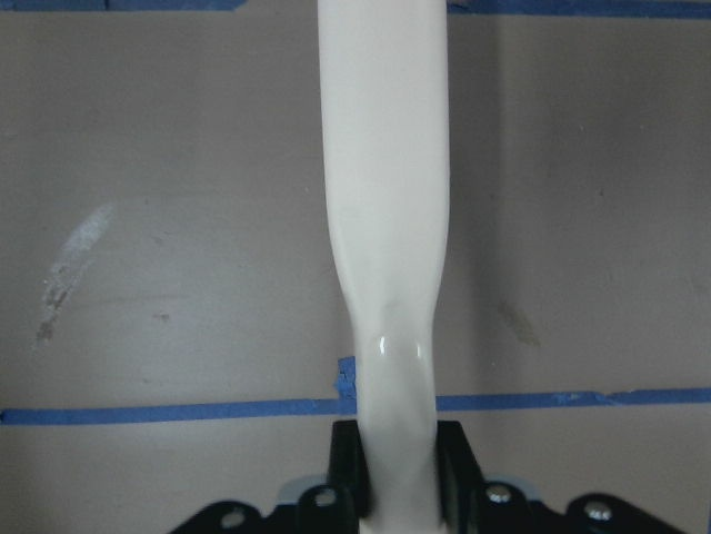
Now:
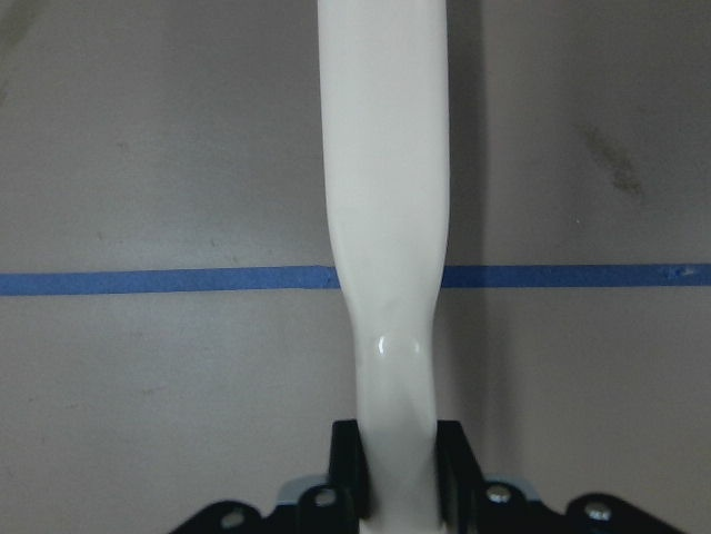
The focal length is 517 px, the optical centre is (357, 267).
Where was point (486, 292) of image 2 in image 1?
hidden
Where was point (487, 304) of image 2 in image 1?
hidden
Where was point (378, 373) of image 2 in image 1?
moved
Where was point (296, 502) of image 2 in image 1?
on the gripper
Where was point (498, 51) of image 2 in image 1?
hidden
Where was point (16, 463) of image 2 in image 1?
out of view
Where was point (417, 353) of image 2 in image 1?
moved
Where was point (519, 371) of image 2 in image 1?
hidden
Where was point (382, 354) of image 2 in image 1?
moved
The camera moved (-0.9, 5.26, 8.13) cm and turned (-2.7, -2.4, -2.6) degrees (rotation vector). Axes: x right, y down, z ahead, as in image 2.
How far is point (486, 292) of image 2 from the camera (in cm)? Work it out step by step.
In image 1: hidden, so can't triangulate
Estimated depth ≈ 23.2 cm
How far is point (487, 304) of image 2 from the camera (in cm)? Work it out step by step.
In image 1: hidden, so can't triangulate
Estimated depth ≈ 23.3 cm
